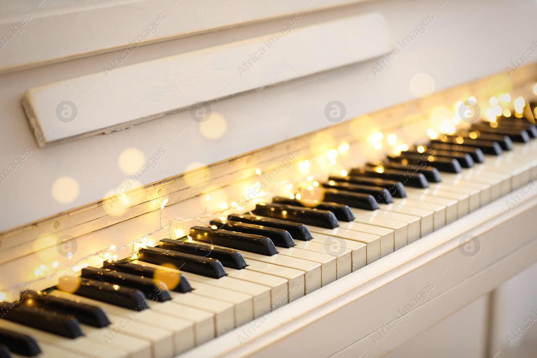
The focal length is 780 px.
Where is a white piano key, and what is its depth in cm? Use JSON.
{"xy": [231, 285], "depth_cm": 66.9}
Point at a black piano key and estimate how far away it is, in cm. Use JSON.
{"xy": [105, 292], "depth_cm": 64.9}
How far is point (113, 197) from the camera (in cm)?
72.1
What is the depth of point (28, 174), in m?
0.66
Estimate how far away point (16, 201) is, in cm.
64.8
